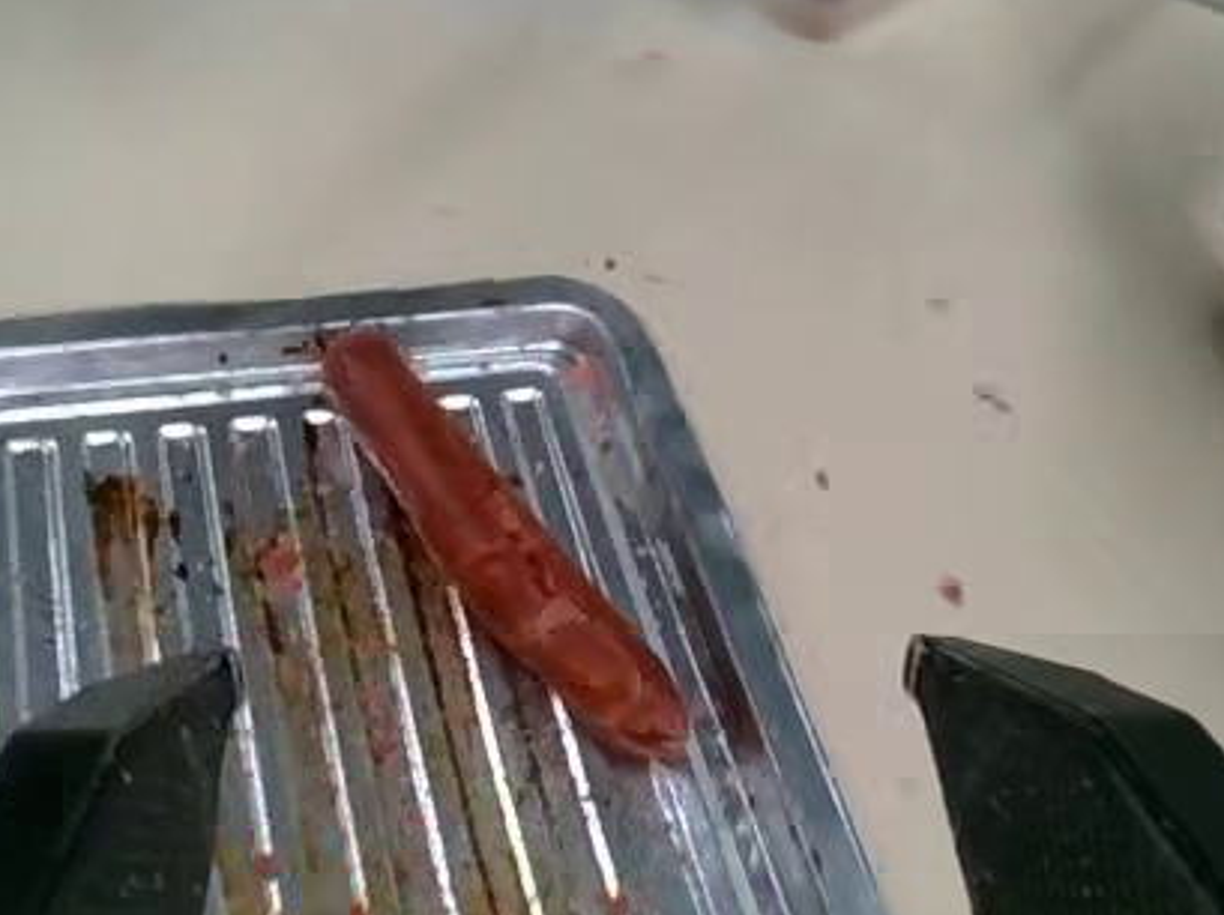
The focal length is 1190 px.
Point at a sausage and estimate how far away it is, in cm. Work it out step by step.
Pixel: (525, 587)
Endpoints: (324, 350), (672, 761)
Span in the image = √((672 − 324)² + (761 − 350)²) = 539 px
True span ≈ 9.5 cm
Distance = focal length × true span ÷ span in the image = 1190 × 9.5 ÷ 539 = 21.0 cm
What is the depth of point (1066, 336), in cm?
26.1
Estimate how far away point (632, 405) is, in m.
0.224
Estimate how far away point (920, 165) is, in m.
0.286
